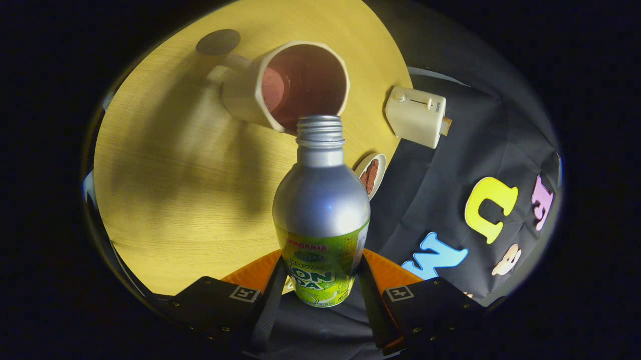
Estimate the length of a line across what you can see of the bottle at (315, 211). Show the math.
Actual size ≈ 5.7 cm
Edges: (274, 221), (368, 199)
Size in the image = √((368 − 274)² + (221 − 199)²) = 97 px
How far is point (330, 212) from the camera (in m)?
0.082
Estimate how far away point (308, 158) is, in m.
0.086
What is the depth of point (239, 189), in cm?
22.6
